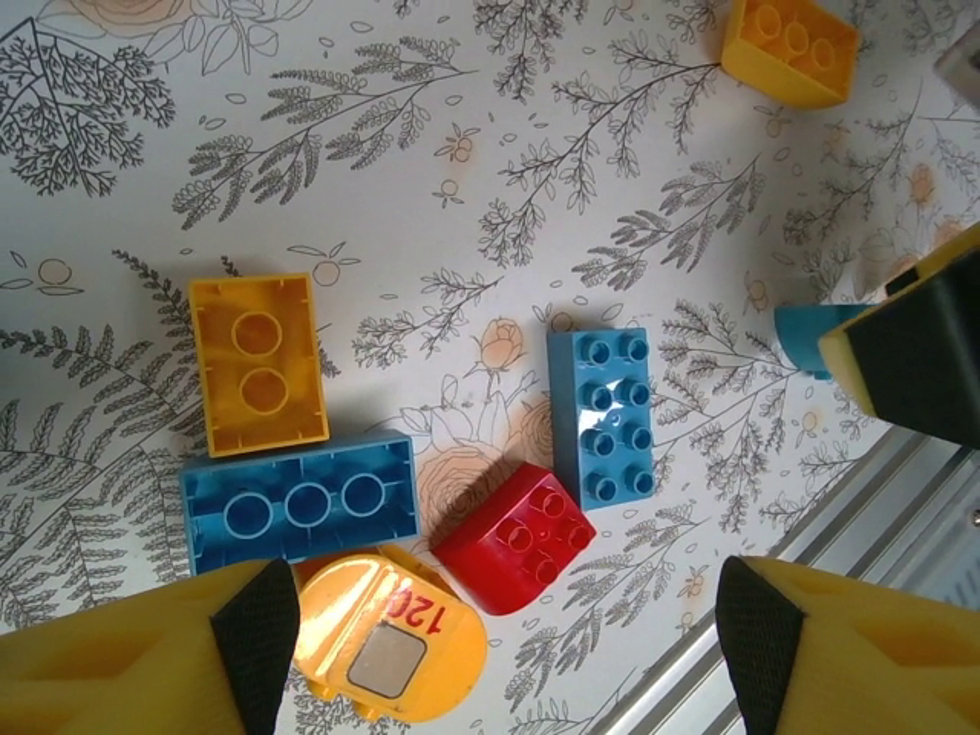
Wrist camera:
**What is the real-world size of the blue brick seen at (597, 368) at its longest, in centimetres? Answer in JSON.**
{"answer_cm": 6.1}

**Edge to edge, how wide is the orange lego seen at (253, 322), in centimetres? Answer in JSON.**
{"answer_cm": 3.1}

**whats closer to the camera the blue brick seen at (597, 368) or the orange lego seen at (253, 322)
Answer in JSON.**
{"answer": "orange lego"}

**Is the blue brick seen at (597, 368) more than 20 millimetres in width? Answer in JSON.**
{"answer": true}

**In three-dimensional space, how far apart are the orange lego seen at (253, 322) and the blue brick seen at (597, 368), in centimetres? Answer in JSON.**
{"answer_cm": 11.4}

